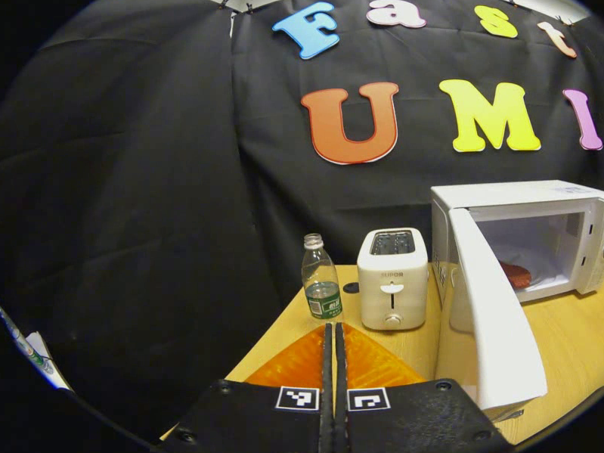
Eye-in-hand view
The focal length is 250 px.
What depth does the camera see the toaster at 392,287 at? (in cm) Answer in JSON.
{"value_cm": 34.7}
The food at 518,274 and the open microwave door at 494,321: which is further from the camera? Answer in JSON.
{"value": "food"}
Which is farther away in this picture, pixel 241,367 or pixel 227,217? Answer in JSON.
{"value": "pixel 227,217"}
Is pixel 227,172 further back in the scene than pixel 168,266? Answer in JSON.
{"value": true}
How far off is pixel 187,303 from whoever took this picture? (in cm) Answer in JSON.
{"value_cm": 65.1}
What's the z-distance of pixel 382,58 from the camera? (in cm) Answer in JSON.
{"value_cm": 57.3}
